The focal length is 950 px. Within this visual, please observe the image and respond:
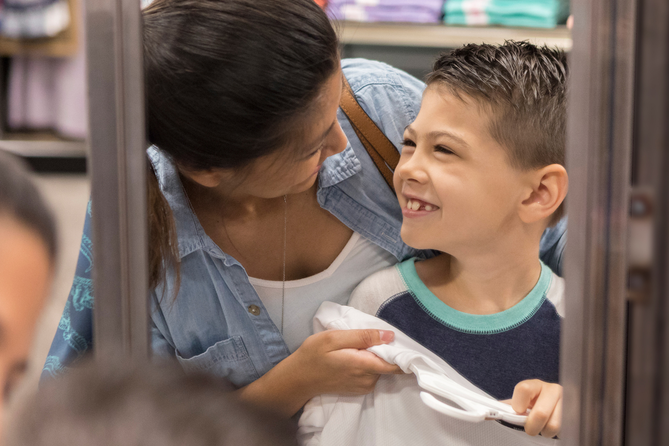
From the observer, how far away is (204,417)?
59 cm

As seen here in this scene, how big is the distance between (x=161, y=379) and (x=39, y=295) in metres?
0.19

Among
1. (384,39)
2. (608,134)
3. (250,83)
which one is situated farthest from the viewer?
(384,39)

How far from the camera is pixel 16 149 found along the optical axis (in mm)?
4785

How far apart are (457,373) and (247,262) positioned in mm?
320

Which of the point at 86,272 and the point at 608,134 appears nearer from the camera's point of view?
the point at 608,134

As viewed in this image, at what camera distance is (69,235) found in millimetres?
4085

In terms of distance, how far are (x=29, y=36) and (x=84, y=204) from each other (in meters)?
0.93

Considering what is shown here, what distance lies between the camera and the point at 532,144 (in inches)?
51.2

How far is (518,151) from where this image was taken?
130 centimetres

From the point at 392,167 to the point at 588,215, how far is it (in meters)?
0.48

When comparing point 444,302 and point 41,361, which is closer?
point 444,302

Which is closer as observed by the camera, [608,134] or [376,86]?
[608,134]

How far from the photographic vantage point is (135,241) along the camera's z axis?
1.02m

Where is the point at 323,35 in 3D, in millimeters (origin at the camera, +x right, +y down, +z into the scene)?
(-15, -251, 1268)

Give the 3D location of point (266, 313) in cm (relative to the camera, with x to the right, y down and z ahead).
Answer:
(-9, 12, 131)

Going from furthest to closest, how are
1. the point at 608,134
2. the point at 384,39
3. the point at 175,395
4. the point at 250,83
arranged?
the point at 384,39 > the point at 250,83 > the point at 608,134 > the point at 175,395

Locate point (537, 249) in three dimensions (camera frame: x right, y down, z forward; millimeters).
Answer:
(264, 34, 1249)

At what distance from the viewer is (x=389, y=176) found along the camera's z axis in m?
1.32

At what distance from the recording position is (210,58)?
1.20m

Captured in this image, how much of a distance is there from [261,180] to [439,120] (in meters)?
0.26

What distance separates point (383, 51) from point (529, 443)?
1.45 metres

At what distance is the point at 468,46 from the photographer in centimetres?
131
